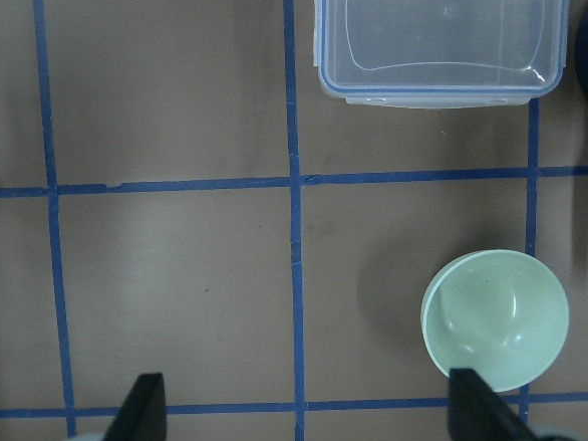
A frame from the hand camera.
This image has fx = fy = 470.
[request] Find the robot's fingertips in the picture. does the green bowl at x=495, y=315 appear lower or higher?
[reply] higher
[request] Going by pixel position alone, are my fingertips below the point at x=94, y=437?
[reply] no
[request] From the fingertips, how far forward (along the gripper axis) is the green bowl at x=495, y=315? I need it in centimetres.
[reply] 31.1 cm
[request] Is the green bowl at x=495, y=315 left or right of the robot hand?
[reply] right
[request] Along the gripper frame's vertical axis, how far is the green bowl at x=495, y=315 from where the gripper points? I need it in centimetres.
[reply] 7.8 cm down
